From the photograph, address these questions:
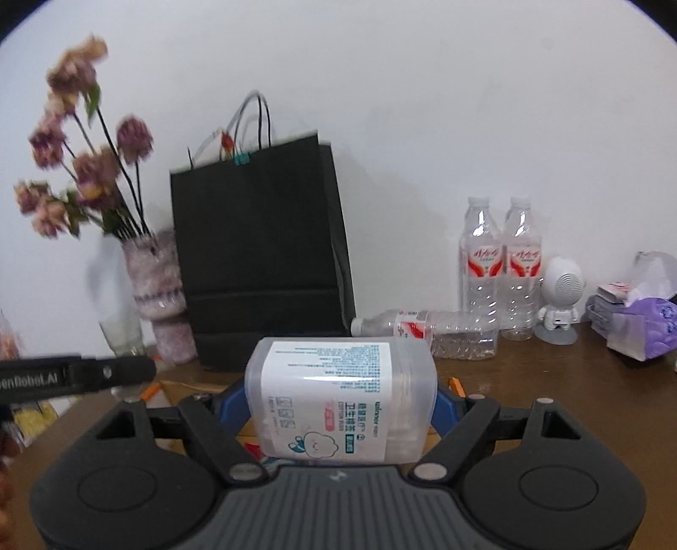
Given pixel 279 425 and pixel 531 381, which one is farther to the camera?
pixel 531 381

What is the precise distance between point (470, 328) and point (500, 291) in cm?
8.6

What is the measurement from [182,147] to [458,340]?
23.60 inches

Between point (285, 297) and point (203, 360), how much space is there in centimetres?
19.7

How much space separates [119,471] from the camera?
0.046 meters

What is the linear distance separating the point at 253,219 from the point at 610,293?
58.5cm

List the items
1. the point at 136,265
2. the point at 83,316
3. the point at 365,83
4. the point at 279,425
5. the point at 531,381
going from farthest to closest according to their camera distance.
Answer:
the point at 83,316
the point at 136,265
the point at 365,83
the point at 531,381
the point at 279,425

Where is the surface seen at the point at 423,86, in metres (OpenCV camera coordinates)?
(0.133, -0.350, 0.400)

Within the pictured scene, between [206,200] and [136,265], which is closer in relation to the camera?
[206,200]

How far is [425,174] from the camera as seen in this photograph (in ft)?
1.489

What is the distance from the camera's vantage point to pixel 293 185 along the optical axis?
0.385m

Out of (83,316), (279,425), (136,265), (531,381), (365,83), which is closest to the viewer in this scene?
(279,425)

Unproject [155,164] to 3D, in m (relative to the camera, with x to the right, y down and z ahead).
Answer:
(-0.380, -0.289, 0.518)

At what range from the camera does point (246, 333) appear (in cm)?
46.9

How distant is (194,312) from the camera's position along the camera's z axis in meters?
0.473

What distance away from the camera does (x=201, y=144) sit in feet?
1.612

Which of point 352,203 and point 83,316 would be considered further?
point 83,316

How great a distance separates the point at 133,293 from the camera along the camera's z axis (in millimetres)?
483

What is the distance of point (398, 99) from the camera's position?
1.366ft

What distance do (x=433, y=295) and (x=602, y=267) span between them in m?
0.349

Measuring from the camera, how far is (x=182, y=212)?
0.426m

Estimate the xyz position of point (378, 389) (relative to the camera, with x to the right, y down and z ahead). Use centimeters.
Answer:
(1.4, 3.0, 10.8)

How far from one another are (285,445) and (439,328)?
0.361 metres
